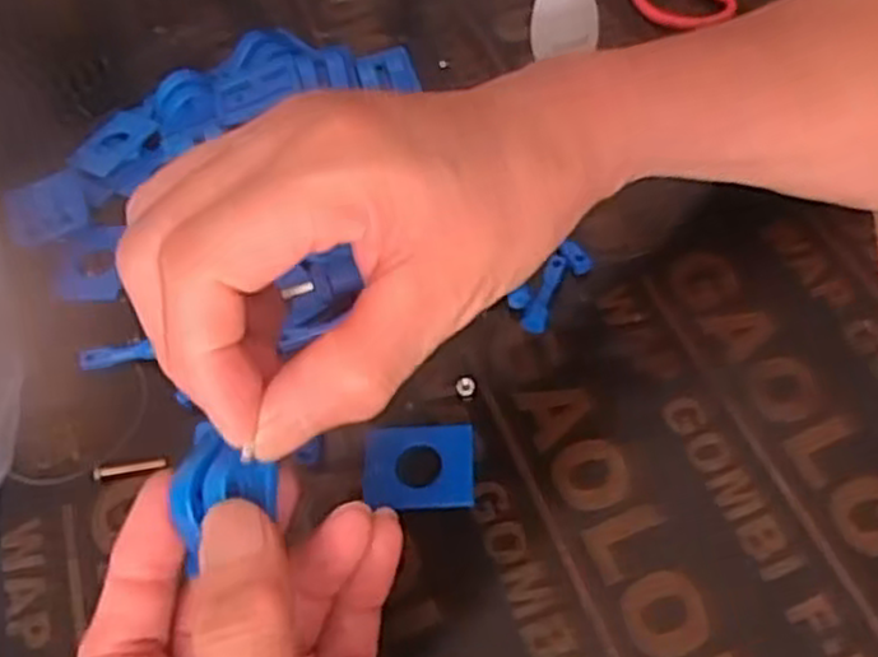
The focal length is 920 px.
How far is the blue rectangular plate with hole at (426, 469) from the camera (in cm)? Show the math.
Opposite edges: (362, 469), (476, 469)
True size: about 4.3 cm
Size in pixels = 476 - 362 = 114 px
Distance from the camera = focal length * true size / size in pixels = 920 * 4.3 / 114 = 34.7 cm
